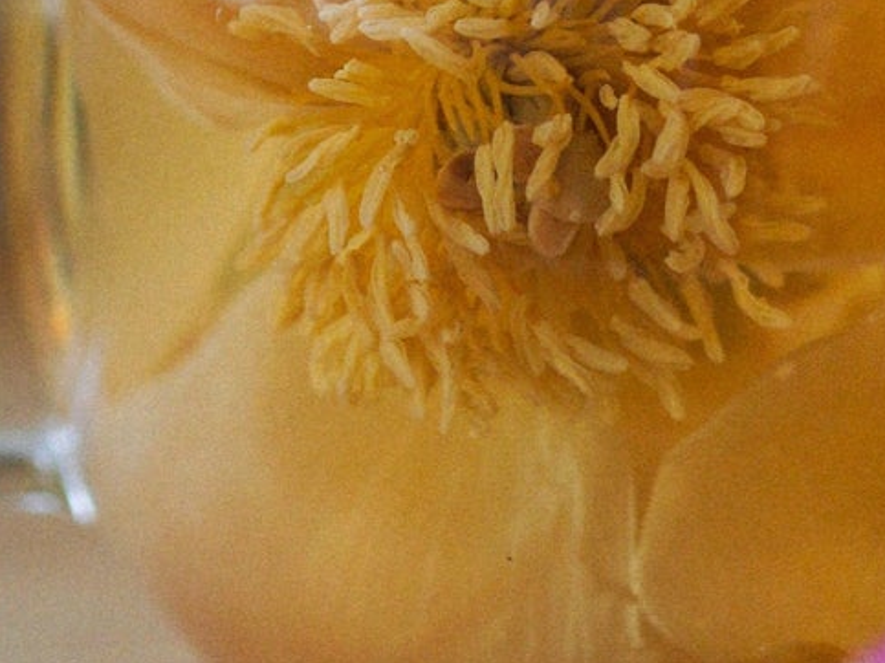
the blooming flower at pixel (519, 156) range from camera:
0.357 m
